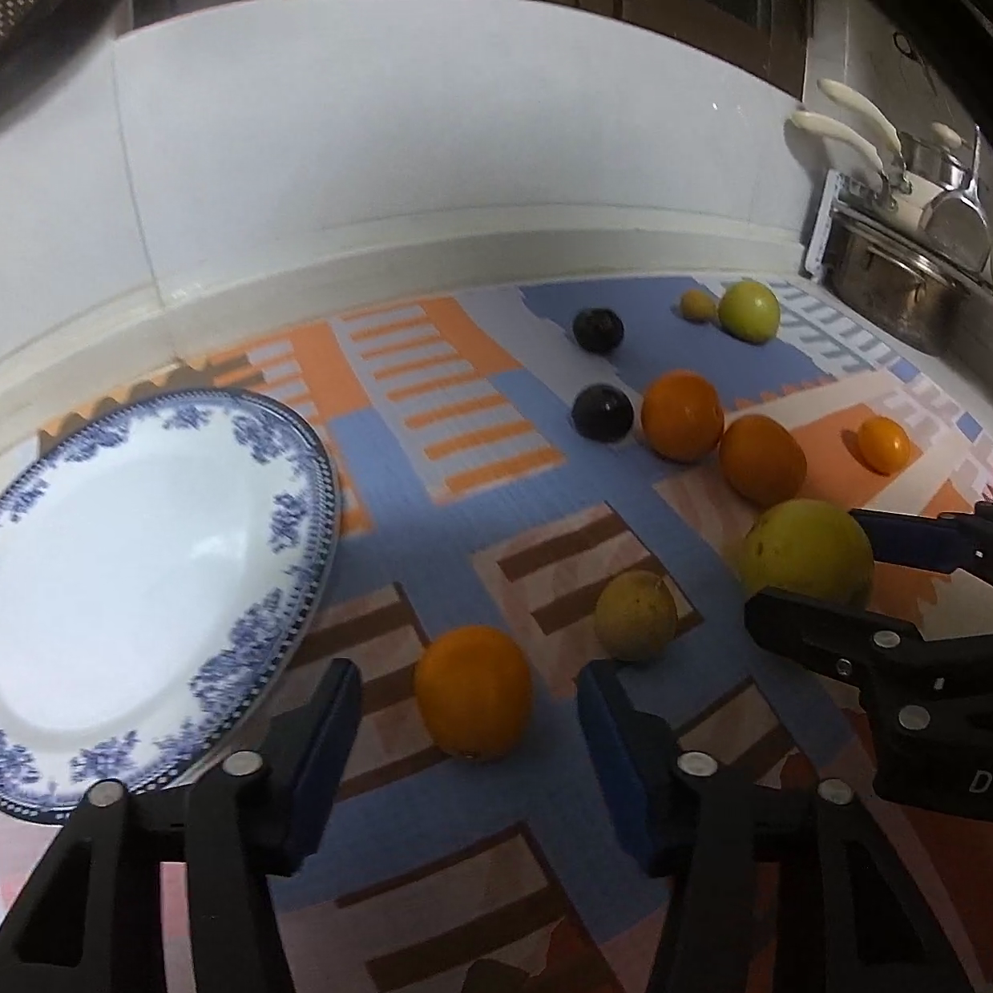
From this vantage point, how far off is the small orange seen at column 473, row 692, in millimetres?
approx. 115 millimetres
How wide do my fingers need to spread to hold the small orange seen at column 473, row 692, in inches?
approx. 1.2 inches
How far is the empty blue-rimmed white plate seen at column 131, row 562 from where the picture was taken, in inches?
approx. 6.6 inches
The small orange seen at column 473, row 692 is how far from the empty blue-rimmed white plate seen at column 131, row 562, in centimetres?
approx. 15.2 centimetres
